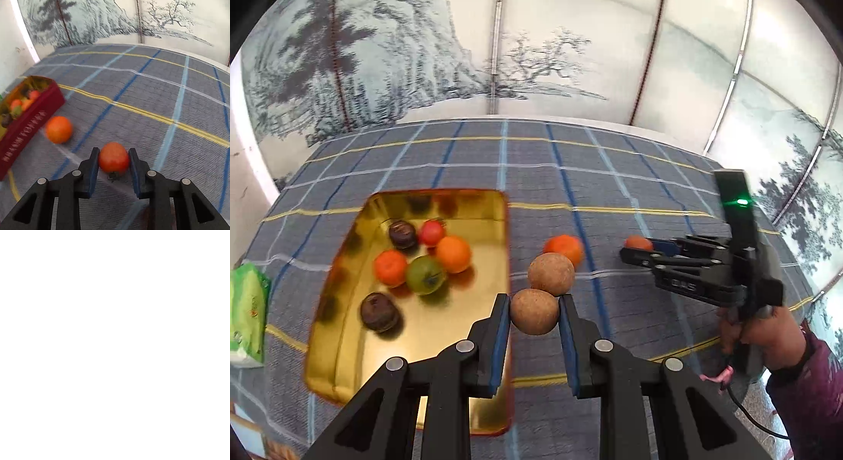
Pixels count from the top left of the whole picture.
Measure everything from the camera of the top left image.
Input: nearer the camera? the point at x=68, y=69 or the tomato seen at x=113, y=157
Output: tomato seen at x=113, y=157
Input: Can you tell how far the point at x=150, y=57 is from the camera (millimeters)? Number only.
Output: 319
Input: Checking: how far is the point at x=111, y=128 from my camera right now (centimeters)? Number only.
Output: 16.4
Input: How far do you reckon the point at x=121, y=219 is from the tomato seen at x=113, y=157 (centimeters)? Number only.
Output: 7.2
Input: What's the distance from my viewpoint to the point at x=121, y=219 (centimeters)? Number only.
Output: 8.5
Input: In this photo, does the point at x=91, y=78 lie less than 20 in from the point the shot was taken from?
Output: Yes.
